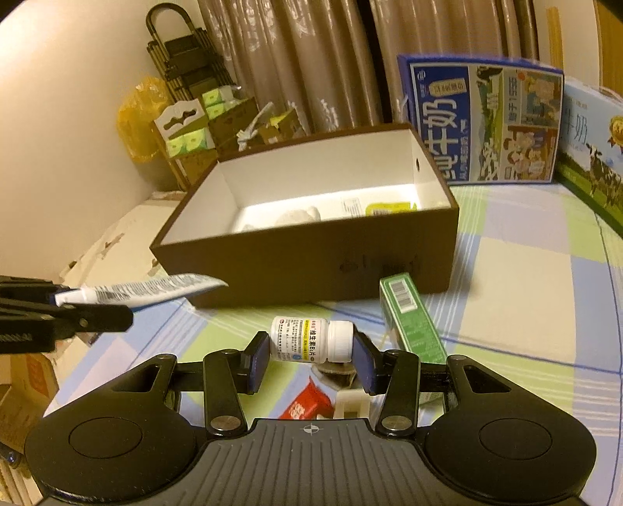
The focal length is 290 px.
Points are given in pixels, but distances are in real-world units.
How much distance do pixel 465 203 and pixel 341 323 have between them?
0.382 meters

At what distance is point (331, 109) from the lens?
154.6cm

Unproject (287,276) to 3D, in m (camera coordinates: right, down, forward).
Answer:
(-0.025, 0.007, 0.320)

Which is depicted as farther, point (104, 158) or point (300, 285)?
point (104, 158)

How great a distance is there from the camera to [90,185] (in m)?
1.270

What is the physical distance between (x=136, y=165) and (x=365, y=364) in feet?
6.121

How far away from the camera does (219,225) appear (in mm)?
481

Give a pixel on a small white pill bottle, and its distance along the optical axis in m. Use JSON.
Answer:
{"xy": [308, 339], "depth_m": 0.139}

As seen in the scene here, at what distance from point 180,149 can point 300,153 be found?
3.106 ft

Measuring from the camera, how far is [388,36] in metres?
1.018

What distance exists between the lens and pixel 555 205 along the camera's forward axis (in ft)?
1.180

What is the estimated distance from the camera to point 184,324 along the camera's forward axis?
0.376m

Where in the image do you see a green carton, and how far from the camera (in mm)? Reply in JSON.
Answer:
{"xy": [411, 315], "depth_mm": 243}

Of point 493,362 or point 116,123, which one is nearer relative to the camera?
point 493,362

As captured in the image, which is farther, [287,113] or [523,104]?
[287,113]

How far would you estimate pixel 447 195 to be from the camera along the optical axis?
25.9 centimetres

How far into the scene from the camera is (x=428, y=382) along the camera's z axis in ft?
0.275

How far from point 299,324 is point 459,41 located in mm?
1478

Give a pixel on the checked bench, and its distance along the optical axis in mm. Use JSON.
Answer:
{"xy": [526, 280], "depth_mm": 289}

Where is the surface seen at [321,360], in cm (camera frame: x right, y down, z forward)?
(0.5, 4.5, 14.1)
